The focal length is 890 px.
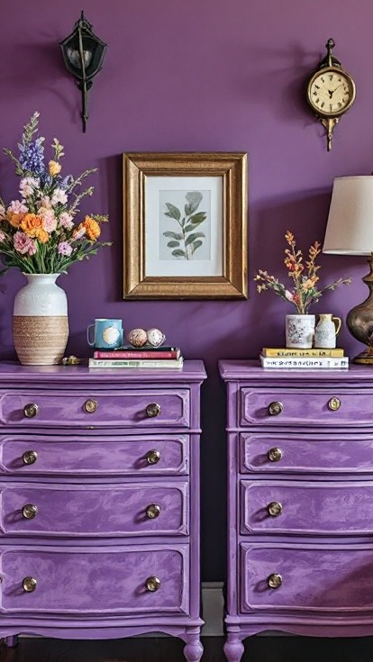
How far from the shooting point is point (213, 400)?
3.41 metres

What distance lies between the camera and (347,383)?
294 cm

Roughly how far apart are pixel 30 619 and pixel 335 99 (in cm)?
215

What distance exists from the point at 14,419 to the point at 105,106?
4.10 ft

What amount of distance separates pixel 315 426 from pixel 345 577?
508mm

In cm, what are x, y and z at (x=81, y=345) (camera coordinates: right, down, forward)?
(-40, 6, 342)

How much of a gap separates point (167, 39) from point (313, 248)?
97cm

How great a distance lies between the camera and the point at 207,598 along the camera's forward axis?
11.1 feet

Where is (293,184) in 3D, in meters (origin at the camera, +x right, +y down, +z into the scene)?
(0.41, -0.56, 3.39)

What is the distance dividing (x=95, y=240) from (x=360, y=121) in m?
1.11

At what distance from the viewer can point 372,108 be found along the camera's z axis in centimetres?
338

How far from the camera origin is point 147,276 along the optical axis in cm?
340

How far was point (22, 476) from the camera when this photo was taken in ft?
9.74

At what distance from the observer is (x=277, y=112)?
3.38 meters

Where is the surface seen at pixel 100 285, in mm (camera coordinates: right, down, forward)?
(-330, -173, 3417)

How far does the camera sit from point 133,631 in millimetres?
2968

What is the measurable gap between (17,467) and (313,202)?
4.84 ft

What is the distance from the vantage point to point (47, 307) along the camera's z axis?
10.3 ft
